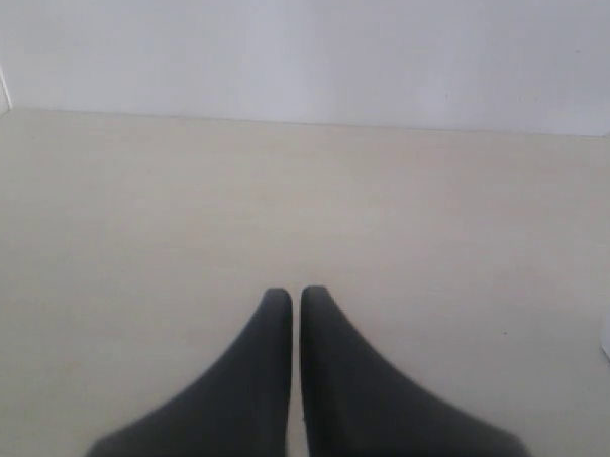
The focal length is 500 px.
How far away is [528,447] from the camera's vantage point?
0.250 m

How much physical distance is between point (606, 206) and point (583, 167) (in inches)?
3.00

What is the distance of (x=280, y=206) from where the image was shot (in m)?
0.424

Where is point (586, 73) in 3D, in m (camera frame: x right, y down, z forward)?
(0.300, -0.166, 0.535)

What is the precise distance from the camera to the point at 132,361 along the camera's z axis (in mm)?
283

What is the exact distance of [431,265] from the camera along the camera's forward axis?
0.364 m

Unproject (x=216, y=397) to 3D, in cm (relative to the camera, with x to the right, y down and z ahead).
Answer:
(-1.2, 2.3, 6.9)

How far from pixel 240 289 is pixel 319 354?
255 millimetres

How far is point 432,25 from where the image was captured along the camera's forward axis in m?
0.510

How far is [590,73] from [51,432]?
580 millimetres

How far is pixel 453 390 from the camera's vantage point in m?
0.275

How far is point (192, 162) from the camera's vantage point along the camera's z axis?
1.586 feet

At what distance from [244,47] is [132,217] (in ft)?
0.780

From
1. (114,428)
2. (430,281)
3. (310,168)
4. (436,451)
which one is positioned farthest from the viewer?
(310,168)

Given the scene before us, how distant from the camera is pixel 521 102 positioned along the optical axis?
1.827 feet

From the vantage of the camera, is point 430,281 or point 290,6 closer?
point 430,281

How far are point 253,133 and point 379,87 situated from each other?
149 millimetres

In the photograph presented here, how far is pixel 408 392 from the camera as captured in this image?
0.072 meters

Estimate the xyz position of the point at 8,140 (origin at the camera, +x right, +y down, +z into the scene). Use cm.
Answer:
(-30.6, -9.1, 51.0)

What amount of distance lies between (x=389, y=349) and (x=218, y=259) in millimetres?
137

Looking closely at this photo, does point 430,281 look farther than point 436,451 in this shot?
Yes

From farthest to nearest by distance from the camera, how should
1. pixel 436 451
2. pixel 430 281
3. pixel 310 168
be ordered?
pixel 310 168 > pixel 430 281 > pixel 436 451
